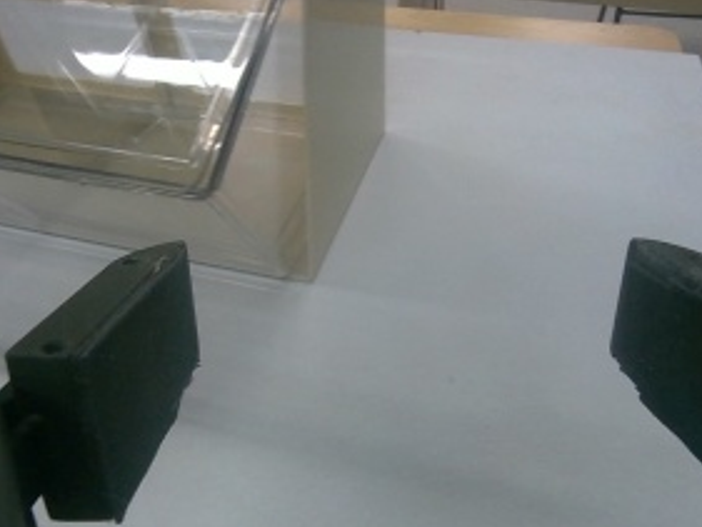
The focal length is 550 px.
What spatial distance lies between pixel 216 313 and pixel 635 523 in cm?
16.6

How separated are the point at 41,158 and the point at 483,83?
283 millimetres

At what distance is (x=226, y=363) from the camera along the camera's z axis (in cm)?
20.6

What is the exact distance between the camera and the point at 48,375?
0.066 metres

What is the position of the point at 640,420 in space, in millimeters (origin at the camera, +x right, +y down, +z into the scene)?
(100, 54, 182)

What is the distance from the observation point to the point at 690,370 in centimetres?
8.0

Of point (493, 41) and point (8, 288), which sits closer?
point (8, 288)

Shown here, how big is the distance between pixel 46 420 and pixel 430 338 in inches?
6.28

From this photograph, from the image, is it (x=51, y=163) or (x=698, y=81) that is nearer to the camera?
(x=51, y=163)

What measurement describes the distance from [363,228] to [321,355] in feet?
0.247

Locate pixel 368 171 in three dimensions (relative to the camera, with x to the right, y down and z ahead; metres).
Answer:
(0.010, -0.050, 0.294)

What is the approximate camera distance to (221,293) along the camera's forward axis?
0.762 ft

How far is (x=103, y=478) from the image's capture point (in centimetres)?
7.1

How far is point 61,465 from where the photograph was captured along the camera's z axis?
0.070m

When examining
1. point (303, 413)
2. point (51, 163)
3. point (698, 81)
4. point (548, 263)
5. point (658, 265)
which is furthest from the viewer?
point (698, 81)

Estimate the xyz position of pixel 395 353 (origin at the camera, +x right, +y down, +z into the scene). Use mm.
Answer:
(17, 34, 207)

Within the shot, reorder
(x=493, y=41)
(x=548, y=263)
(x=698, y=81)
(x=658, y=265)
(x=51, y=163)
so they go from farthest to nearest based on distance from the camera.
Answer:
(x=493, y=41) > (x=698, y=81) > (x=548, y=263) > (x=51, y=163) > (x=658, y=265)

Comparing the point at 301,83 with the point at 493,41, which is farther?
the point at 493,41

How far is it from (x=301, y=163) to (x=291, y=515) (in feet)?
0.404

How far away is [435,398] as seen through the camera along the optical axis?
0.192 m

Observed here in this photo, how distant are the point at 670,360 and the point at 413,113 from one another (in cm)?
27.5

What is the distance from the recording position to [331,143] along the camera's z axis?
230 millimetres

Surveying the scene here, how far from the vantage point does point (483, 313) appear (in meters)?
0.219
